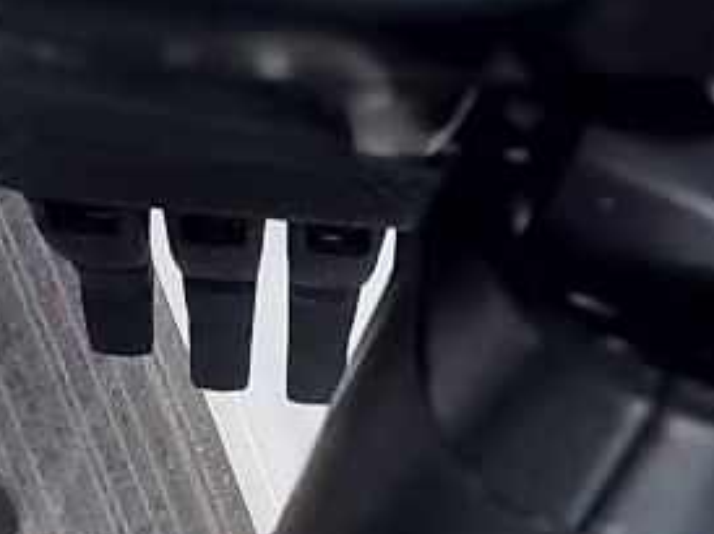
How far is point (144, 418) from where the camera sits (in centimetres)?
58.4

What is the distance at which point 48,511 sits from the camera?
0.550m

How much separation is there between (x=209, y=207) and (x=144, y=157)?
1.5 centimetres

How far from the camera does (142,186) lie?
0.263 ft

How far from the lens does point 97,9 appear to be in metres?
0.052

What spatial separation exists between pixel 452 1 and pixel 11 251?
1.900 feet

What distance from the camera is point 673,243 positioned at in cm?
5.9

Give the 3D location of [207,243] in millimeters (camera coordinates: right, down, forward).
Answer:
(-23, -3, 123)

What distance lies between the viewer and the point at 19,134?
0.068 meters

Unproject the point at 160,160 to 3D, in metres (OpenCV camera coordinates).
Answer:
(-0.017, -0.009, 0.072)

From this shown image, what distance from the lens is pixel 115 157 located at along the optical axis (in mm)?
72

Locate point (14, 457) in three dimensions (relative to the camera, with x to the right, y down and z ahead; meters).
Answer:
(-0.246, 0.136, 0.549)

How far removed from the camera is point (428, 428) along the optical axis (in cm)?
5.6

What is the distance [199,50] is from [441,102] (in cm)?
1.7

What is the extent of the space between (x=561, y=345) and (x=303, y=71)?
0.025 meters

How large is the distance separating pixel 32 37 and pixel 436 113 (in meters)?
0.028

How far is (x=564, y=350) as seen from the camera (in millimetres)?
52
